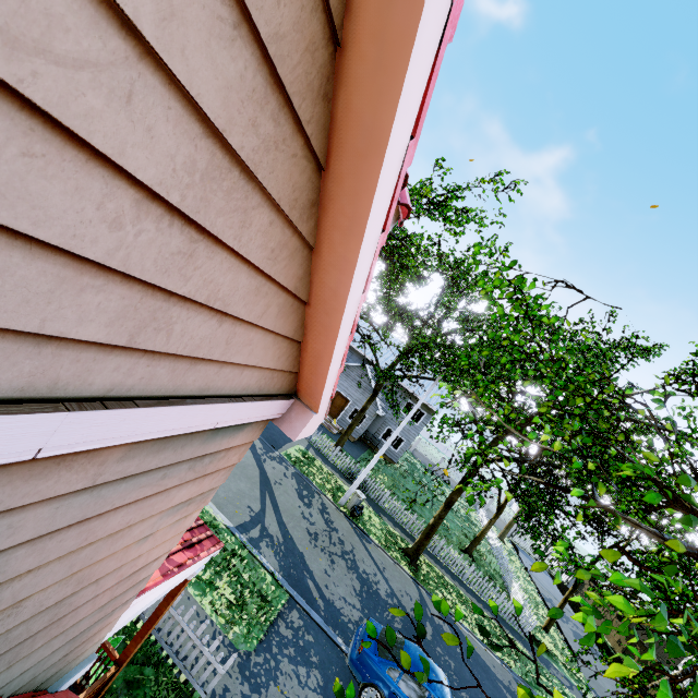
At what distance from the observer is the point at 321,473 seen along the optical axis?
19.3 metres

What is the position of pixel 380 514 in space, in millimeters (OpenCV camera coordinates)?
(1785, 9491, 20047)

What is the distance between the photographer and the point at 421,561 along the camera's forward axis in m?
18.3

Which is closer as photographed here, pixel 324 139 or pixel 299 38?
pixel 299 38

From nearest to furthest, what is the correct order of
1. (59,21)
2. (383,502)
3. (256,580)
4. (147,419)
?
(59,21), (147,419), (256,580), (383,502)

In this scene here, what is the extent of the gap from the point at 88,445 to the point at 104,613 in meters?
2.47

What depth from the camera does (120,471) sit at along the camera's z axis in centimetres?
171

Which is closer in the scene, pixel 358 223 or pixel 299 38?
pixel 299 38

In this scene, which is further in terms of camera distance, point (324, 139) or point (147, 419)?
point (147, 419)

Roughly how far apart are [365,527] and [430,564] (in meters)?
4.40

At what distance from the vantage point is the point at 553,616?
8.32 ft

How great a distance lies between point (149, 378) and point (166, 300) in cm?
39

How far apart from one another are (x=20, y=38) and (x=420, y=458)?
43.8 meters

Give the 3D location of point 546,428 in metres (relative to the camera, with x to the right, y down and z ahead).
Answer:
(2.13, 0.85, 3.76)

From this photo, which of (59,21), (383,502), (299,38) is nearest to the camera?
(59,21)

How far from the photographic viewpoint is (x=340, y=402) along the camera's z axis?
29.4 meters

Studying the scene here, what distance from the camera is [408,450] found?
4138cm

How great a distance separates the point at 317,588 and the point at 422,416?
20.7 m

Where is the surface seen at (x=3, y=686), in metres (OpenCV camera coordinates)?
(-2.17, 2.12, 2.19)

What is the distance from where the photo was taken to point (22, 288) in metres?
0.86

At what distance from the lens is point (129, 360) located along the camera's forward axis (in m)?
1.30

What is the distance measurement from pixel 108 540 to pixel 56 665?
1.64 meters

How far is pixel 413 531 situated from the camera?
2052 cm
